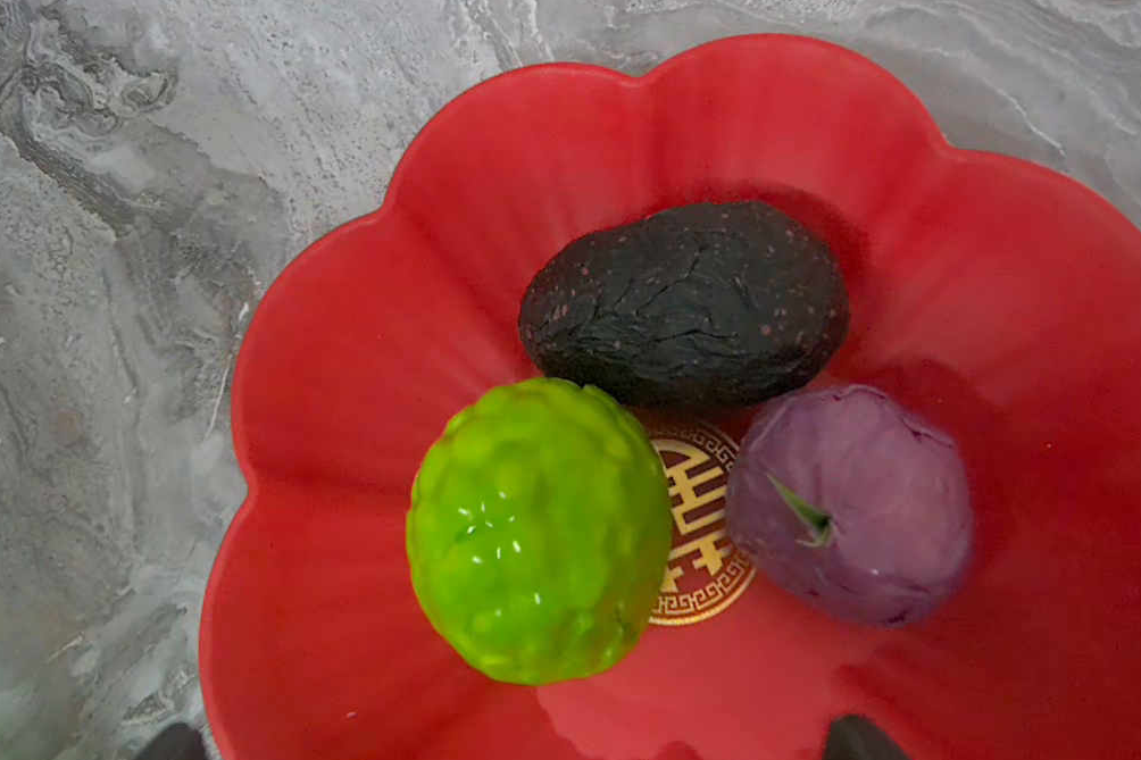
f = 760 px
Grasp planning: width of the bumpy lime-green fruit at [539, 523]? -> 2.6 in.
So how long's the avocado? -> 3.5 in.
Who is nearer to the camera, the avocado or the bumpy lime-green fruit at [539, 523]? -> The bumpy lime-green fruit.
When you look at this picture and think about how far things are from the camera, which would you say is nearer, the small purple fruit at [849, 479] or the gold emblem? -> The small purple fruit.
